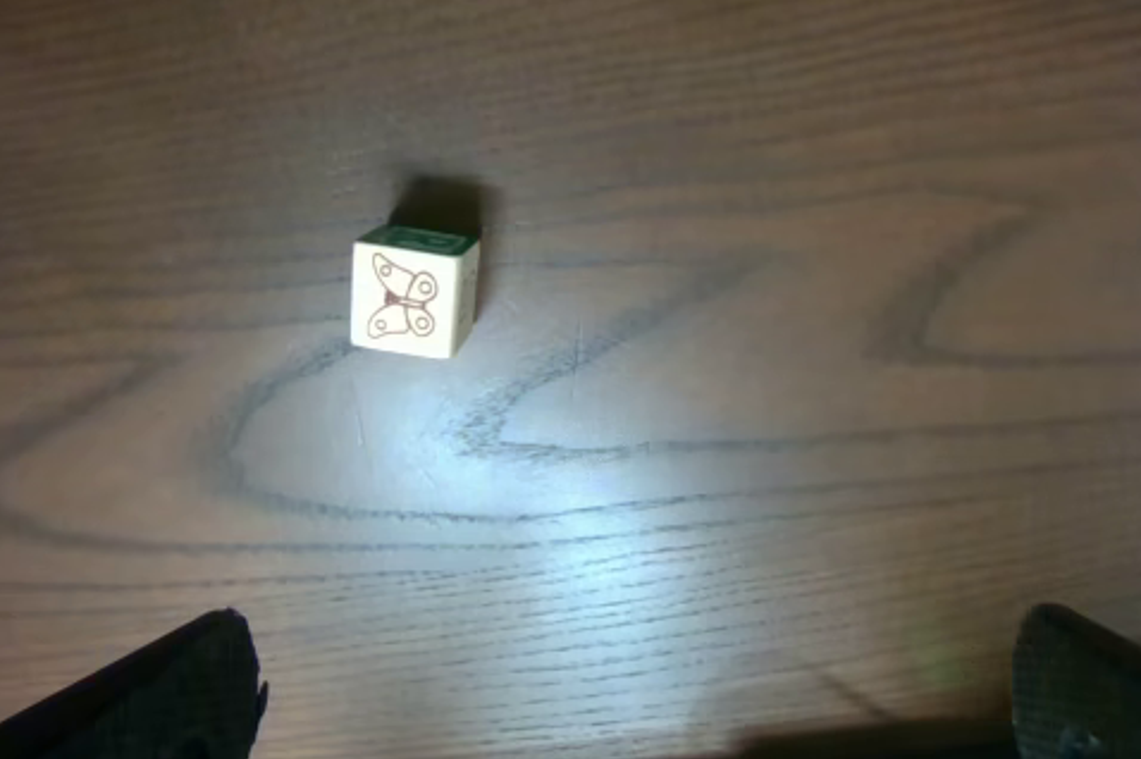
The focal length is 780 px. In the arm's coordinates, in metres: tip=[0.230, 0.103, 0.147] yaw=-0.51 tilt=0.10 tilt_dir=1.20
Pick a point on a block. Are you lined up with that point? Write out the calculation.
Block: at (416, 263)
Spot straight below the gripper: (633, 328)
Offset right in the image ≈ -0.059 m
Offset up in the image ≈ 0.025 m
Image right, in the arm's axes = (cos(yaw), sin(yaw)) = (cos(-0.51), sin(-0.51)) = (0.873, -0.488)
Image up, in the arm's axes = (-sin(yaw), cos(yaw)) = (0.488, 0.873)
Move = offset right × image right + offset up × image up = -0.059 × (0.873, -0.488) + 0.025 × (0.488, 0.873) = (-0.039, 0.051) m
Target = tip + move = (0.230, 0.103) + (-0.039, 0.051) = (0.191, 0.154) m
Distance to move = √((-0.039)² + 0.051²) = 0.064 m
Lined up (within 0.02 m)? 0.064 ≥ 0.02, so no
